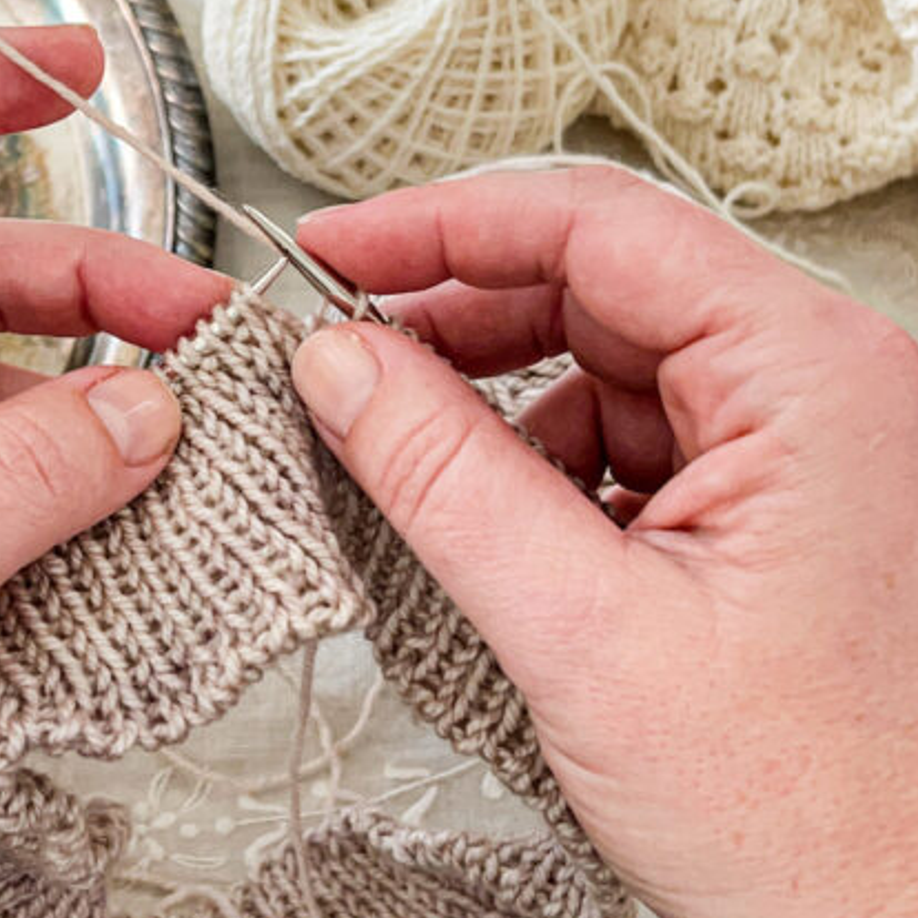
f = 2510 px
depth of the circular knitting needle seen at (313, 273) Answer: approx. 37.4 cm
